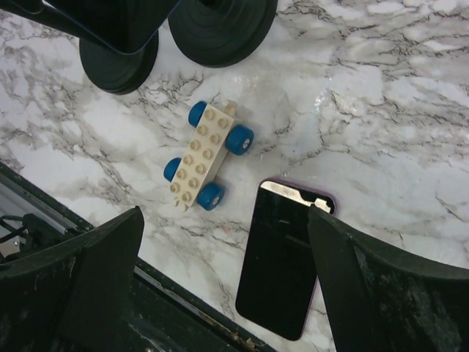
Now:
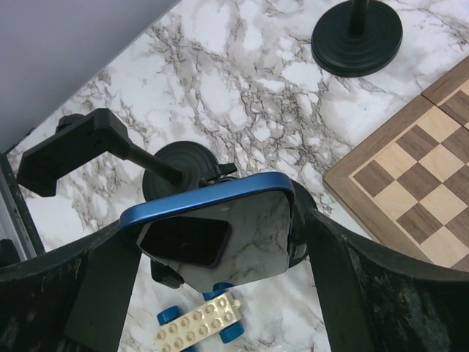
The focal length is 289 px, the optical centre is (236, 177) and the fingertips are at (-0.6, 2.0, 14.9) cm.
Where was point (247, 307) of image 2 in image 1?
[245, 111]
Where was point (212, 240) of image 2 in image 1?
out of view
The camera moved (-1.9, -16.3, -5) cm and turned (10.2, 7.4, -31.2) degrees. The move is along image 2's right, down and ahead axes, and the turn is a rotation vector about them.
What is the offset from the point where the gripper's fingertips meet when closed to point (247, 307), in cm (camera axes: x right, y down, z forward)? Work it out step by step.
In image 1: (245, 111)
Lens distortion: small
Without the rotation = (245, 111) rotated by (-10.2, -7.4, 31.2) degrees = (228, 165)
Disparity in y = 165 − 307 = -142 px
Pixels from centre = 165 − 177 = -12 px
Depth = (focal length × move down − pixels from centre × move ahead) ÷ disparity = (289 × (-16.3) − (-12) × (-5)) ÷ (-142) = (-4710.7 − 60) ÷ (-142) = -4770.7 ÷ (-142) = 33.6 cm
Right of the camera = (x − centre x) × depth ÷ focal length = (247 − 236) × 33.6 ÷ 289 = 1.3 cm
Down from the camera = (y − centre y) × depth ÷ focal length = (307 − 177) × 33.6 ÷ 289 = 15.1 cm
From the fingertips = (right, down, depth) − fingertips = (1.3, 15.1, 33.6) − (-0.6, 2.0, 14.9) = (1.9, 13.1, 18.7) cm
Would closing now pinch that exact spot? no
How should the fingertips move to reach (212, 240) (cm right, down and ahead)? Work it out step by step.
In image 1: out of view, so can't triangulate
Depth ≈ 13.4 cm
Right of the camera = (x − centre x) × depth ÷ focal length = (212 − 236) × 13.4 ÷ 289 = -1.1 cm
Down from the camera = (y − centre y) × depth ÷ focal length = (240 − 177) × 13.4 ÷ 289 = 2.9 cm
From the fingertips = (right, down, depth) − fingertips = (-1.1, 2.9, 13.4) − (-0.6, 2.0, 14.9) = (-0.5, 0.9, -1.5) cm
Would closing now pinch that exact spot? yes
